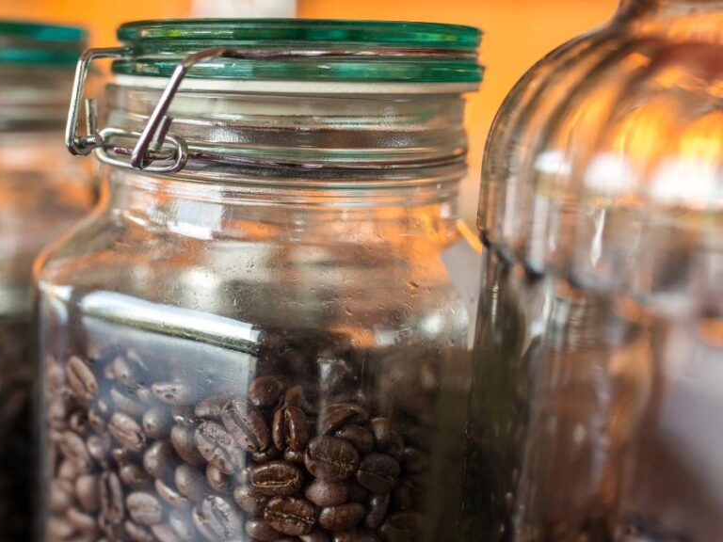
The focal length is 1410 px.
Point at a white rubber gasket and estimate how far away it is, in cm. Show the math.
Pixel: (299, 87)
Opposite edges: (115, 81), (476, 89)
Apparent size = √((476 − 115)² + (89 − 81)²) = 361 px
Real size ≈ 8.6 cm
Distance from the camera = focal length × real size ÷ apparent size = 1410 × 8.6 ÷ 361 = 33.6 cm
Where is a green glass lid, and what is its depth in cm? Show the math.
Pixel: (307, 34)
Opposite edges: (124, 45), (477, 54)
Apparent size = √((477 − 124)² + (54 − 45)²) = 353 px
Real size ≈ 8.3 cm
Distance from the camera = focal length × real size ÷ apparent size = 1410 × 8.3 ÷ 353 = 33.2 cm
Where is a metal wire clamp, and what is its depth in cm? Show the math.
Pixel: (159, 114)
Opposite edges: (67, 140), (448, 53)
Apparent size = √((448 − 67)² + (140 − 53)²) = 391 px
Real size ≈ 9.3 cm
Distance from the camera = focal length × real size ÷ apparent size = 1410 × 9.3 ÷ 391 = 33.5 cm
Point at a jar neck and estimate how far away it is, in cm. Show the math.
Pixel: (303, 129)
Opposite edges: (106, 120), (465, 138)
Apparent size = √((465 − 106)² + (138 − 120)²) = 359 px
Real size ≈ 8.6 cm
Distance from the camera = focal length × real size ÷ apparent size = 1410 × 8.6 ÷ 359 = 33.8 cm
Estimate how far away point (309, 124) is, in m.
0.333
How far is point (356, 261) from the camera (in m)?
0.344
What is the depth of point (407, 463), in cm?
33.9
